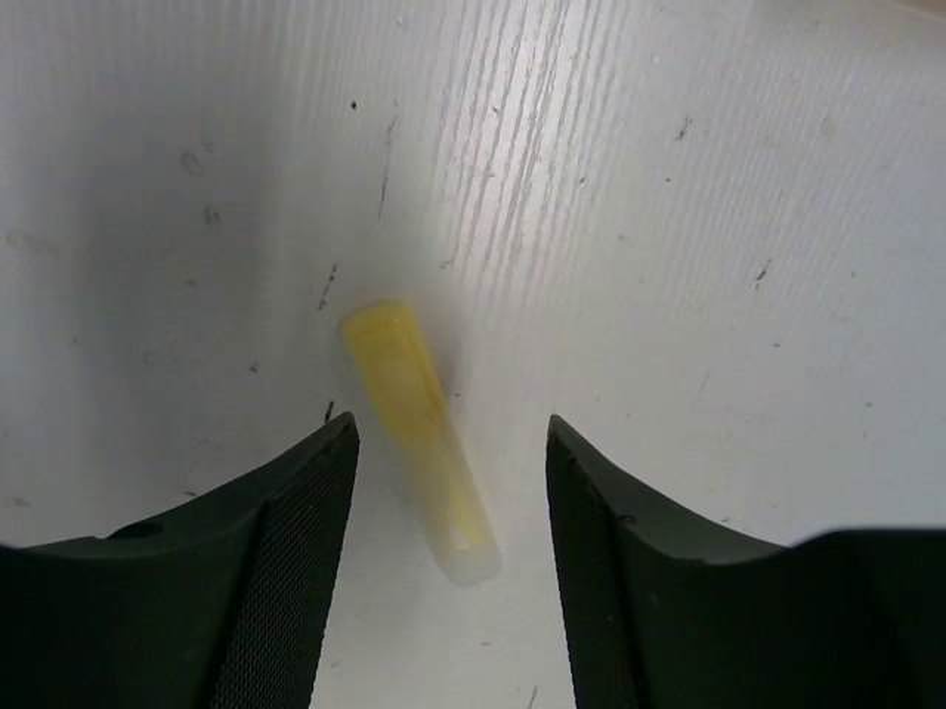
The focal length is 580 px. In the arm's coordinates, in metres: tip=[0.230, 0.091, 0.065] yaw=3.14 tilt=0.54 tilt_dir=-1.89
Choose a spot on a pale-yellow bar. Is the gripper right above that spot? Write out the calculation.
Pale-yellow bar: pixel (422, 443)
Going straight down, the gripper lands at: (428, 358)
Error right in the picture ≈ -0.003 m
Error up in the picture ≈ -0.034 m
Picture right, in the arm's axes = (cos(yaw), sin(yaw)) = (cos(3.14), sin(3.14)) = (-1.000, 0.002)
Picture up, in the arm's axes = (-sin(yaw), cos(yaw)) = (-0.002, -1.000)
Move = error right × picture right + error up × picture up = -0.003 × (-1.000, 0.002) + (-0.034) × (-0.002, -1.000) = (0.003, 0.034) m
Target = tip + move = (0.230, 0.091) + (0.003, 0.034) = (0.233, 0.125) m
Length of the move = √(0.003² + 0.034²) = 0.034 m
Lined up (within 0.02 m)? 0.034 ≥ 0.02, so no
